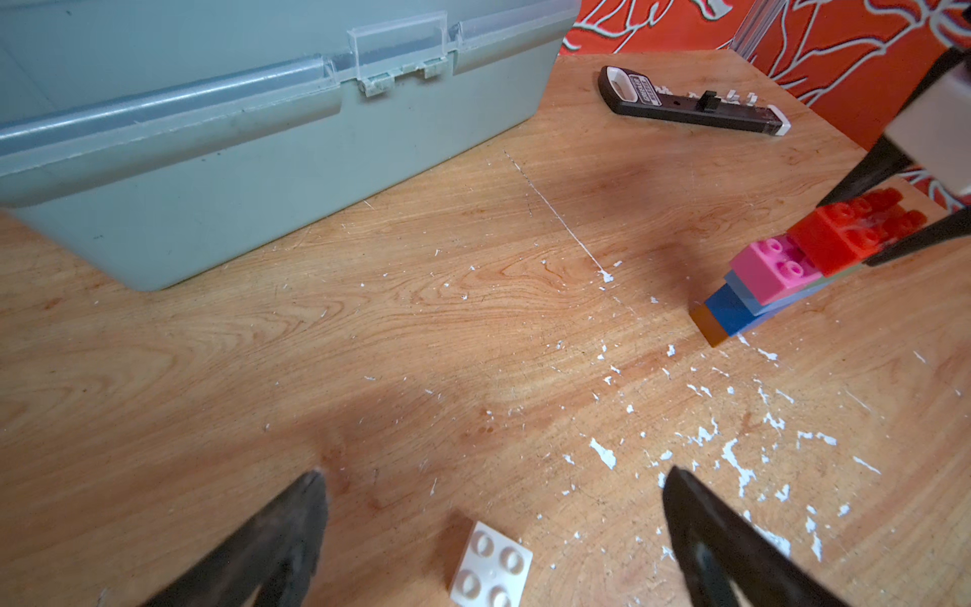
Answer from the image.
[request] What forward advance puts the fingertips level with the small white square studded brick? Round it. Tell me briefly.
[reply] 3 centimetres in the pointing direction.
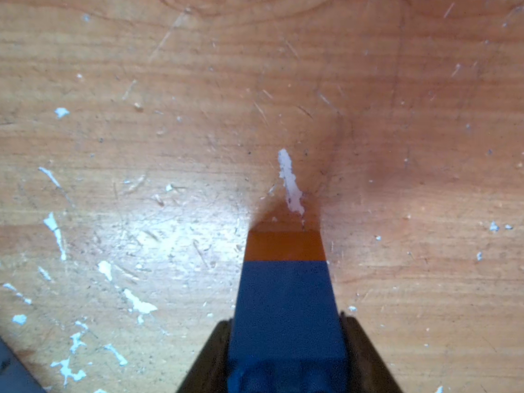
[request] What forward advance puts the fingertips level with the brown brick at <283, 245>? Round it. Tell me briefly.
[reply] 3 centimetres in the pointing direction.
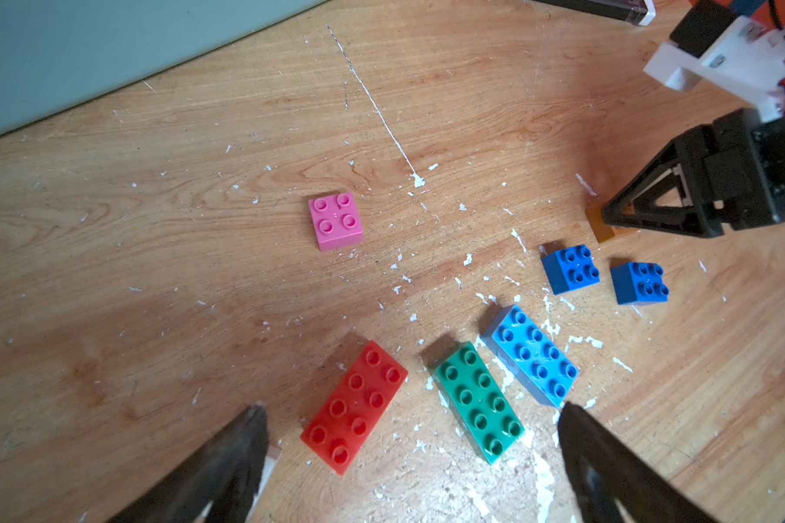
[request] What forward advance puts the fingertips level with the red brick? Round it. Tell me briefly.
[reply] 6 centimetres in the pointing direction.
